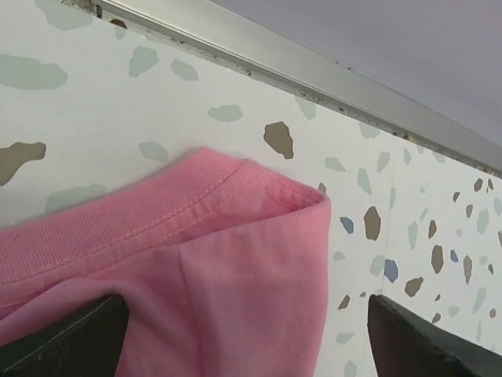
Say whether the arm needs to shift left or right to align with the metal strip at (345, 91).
right
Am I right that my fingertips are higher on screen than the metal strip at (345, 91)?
no
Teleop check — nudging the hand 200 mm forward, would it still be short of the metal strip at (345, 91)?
no
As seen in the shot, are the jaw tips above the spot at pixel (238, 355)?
yes
